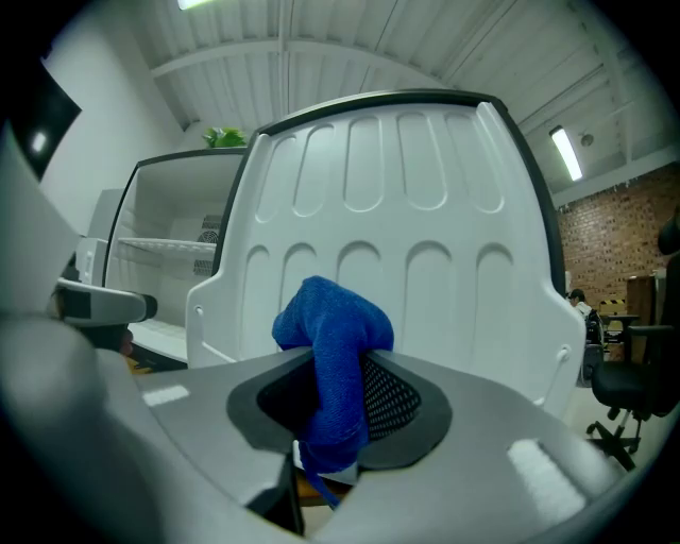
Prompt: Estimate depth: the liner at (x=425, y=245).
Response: 5.0 inches

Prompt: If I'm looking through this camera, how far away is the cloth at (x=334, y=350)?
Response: 3.3 inches

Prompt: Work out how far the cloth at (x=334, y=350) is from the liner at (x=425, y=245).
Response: 4.3 inches

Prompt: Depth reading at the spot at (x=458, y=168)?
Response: 5.0 inches

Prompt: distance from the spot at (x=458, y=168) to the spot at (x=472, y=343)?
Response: 6.5 inches

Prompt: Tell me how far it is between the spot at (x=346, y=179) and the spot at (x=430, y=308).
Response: 6.0 inches

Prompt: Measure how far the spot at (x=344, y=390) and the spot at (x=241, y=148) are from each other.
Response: 17.1 inches

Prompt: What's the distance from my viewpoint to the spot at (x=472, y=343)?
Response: 4.1 inches

